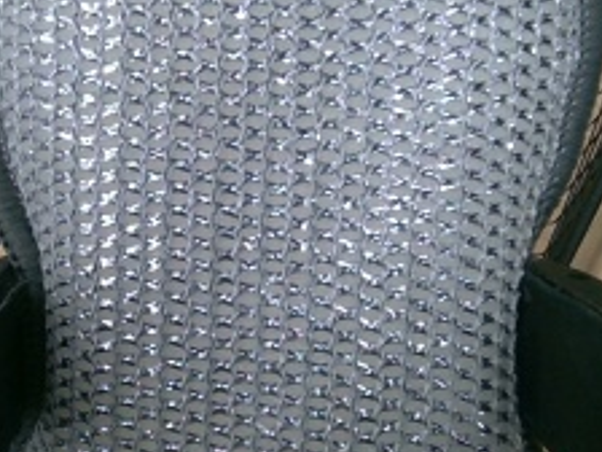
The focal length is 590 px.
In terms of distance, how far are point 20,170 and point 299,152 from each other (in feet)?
0.126

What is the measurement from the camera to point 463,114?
8.3 centimetres

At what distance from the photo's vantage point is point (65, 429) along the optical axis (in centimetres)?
7.7

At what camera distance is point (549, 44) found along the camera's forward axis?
86 millimetres

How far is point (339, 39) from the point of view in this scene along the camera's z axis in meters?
0.080

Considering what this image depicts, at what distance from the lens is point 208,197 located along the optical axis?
0.077 m

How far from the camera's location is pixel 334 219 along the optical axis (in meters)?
0.081

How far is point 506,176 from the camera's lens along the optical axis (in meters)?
0.085

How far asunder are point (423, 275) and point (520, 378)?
2.2 cm

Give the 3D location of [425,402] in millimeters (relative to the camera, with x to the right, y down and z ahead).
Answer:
(17, 24, 83)

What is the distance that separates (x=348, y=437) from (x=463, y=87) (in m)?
0.049

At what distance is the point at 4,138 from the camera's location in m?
0.075

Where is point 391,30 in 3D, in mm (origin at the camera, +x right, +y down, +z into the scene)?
(11, -26, 81)

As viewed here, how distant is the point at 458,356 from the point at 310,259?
24mm

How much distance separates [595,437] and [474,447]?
15 millimetres

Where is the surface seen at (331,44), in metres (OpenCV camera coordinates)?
(0.004, -0.024, 0.080)

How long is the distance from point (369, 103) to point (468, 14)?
1.7 centimetres

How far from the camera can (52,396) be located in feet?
0.252
